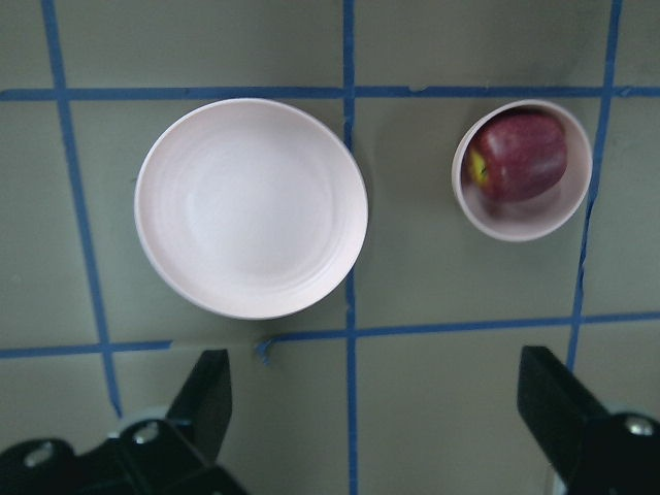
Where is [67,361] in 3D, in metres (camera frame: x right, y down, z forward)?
(-0.260, 0.111, 0.462)

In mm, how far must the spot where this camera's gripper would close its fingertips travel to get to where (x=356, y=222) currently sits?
283

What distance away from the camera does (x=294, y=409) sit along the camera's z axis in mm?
504

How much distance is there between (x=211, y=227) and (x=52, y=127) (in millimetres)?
155

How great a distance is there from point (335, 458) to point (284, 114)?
0.366m

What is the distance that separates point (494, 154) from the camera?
1.277 feet

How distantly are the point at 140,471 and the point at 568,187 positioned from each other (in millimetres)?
438

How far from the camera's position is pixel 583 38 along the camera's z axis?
0.433 meters

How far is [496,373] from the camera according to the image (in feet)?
1.708

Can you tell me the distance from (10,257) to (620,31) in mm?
586

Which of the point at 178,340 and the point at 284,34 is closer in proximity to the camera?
the point at 284,34

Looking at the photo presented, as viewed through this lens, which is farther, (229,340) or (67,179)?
(229,340)

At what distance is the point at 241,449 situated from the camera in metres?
0.511

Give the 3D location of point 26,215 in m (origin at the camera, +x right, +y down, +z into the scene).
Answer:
(-0.274, -0.027, 0.422)

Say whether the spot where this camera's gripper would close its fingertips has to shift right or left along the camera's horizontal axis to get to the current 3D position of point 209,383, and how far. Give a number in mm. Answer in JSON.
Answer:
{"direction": "left", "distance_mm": 44}

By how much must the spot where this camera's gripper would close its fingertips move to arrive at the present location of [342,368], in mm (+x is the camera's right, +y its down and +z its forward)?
(-7, 88, 338)

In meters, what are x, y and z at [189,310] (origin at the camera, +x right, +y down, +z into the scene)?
(-0.143, 0.062, 0.461)

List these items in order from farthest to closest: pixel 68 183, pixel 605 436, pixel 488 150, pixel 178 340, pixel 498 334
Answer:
pixel 498 334 > pixel 178 340 > pixel 68 183 > pixel 488 150 > pixel 605 436

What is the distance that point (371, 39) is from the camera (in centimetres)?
41.3

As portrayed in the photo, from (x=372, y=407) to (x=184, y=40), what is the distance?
0.397m

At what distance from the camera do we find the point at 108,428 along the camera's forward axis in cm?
48.7

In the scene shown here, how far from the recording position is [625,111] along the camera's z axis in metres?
0.457

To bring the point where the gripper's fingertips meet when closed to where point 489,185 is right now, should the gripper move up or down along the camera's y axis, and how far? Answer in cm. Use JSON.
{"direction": "up", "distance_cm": 9.0}

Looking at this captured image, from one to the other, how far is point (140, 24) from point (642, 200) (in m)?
0.495

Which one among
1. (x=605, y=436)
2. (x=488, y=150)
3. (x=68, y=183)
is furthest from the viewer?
(x=68, y=183)

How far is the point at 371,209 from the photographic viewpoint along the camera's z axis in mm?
455

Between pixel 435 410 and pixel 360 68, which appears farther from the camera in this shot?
pixel 435 410
